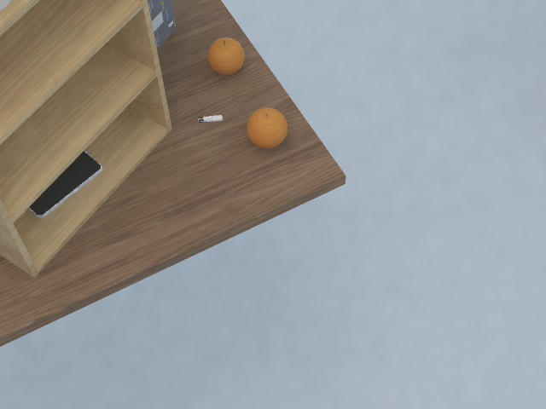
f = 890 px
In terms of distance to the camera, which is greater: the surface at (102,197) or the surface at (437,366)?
The surface at (437,366).
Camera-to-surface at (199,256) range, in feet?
Approximately 8.4 feet.
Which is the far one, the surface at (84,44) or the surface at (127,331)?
The surface at (127,331).
